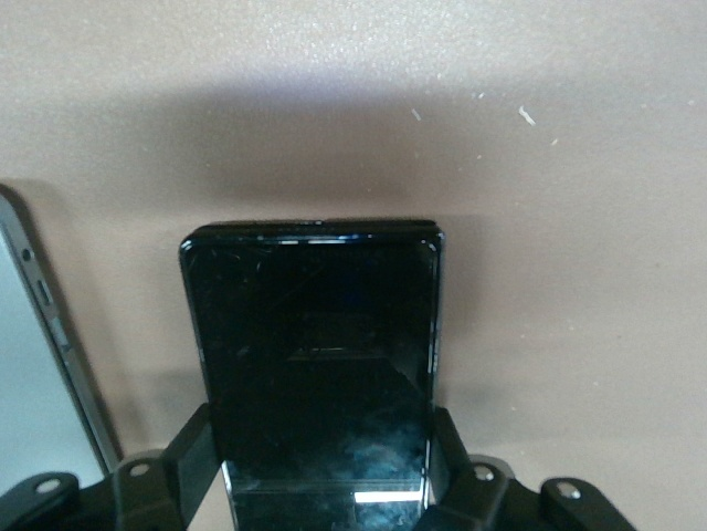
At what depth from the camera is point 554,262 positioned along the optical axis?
0.13 m

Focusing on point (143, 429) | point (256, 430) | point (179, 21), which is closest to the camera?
point (179, 21)

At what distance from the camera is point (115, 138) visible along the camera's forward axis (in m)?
0.12

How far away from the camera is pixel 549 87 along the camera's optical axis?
108mm

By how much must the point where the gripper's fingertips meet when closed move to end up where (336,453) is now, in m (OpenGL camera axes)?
(0.005, 0.002, 0.030)

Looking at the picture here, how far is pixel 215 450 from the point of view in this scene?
0.14 m

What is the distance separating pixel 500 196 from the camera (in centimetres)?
11.9

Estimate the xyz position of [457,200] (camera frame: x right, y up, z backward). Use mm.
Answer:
(28, 19, -119)

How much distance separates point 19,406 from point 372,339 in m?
0.12

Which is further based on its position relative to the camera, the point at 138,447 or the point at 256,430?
the point at 138,447

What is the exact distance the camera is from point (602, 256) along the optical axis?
4.90 inches

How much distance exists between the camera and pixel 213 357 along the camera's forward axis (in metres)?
0.12

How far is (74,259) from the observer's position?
0.423 ft

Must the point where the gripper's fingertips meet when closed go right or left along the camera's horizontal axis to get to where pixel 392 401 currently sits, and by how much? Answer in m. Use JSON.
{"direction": "right", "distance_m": 0.022}

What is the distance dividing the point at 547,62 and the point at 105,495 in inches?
6.09

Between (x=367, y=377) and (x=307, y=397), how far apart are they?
0.02m

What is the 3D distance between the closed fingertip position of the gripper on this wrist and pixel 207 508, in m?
0.06

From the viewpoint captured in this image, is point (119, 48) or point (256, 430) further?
point (256, 430)

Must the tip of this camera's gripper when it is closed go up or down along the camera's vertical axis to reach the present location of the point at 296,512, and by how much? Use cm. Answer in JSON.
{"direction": "down", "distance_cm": 2.3}

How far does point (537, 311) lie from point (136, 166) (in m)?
0.12

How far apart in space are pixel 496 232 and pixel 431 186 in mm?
24

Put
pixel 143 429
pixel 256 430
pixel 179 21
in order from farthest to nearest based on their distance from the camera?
pixel 143 429 → pixel 256 430 → pixel 179 21

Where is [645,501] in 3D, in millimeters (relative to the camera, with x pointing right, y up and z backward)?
(110, -89, -161)

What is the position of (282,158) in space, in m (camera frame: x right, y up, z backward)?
(-0.020, 0.030, -0.116)

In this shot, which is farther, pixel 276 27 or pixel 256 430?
pixel 256 430

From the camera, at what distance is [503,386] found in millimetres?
143
